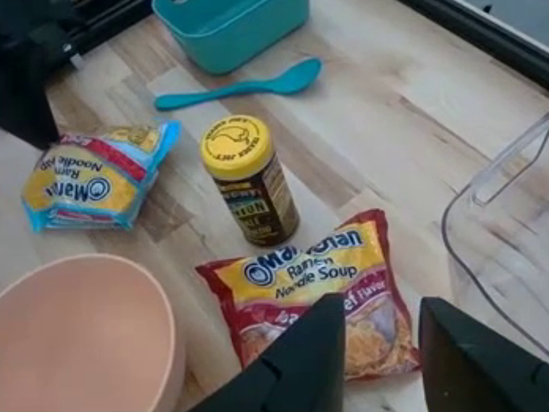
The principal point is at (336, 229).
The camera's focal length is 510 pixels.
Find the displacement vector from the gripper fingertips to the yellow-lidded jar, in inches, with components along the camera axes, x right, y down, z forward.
(-3.0, -2.9, 9.1)
